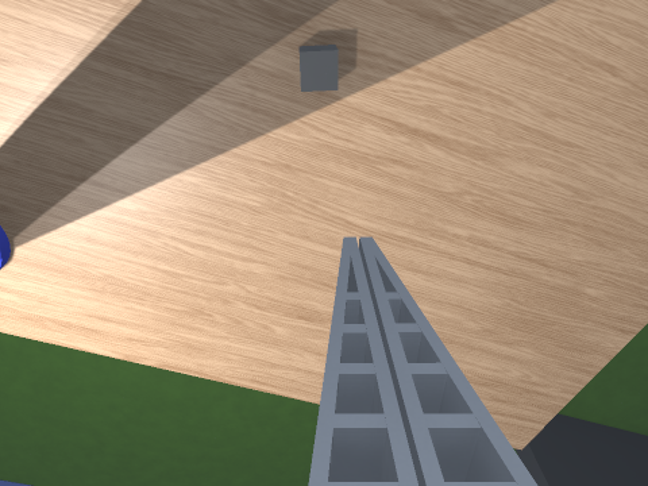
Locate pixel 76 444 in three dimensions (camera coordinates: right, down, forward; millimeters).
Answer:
(-1042, 847, 1799)

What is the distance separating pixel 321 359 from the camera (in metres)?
0.566

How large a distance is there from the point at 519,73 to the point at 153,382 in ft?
5.317

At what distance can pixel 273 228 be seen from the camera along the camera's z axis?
46.2 centimetres

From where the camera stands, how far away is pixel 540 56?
39.1 cm

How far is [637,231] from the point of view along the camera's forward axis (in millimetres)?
492

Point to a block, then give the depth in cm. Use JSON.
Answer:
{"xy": [319, 68], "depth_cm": 35.4}

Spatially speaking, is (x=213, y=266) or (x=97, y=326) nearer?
(x=213, y=266)

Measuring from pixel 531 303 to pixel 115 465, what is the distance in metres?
1.989

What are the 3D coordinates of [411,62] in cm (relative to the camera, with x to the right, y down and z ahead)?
(7.3, -15.4, 38.6)

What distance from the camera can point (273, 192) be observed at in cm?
44.0

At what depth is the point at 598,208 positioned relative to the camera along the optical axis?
474mm

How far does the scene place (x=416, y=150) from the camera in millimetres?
428

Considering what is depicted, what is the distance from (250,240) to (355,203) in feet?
0.385

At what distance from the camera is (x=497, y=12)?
37.1 cm

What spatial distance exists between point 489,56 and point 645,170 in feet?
0.670
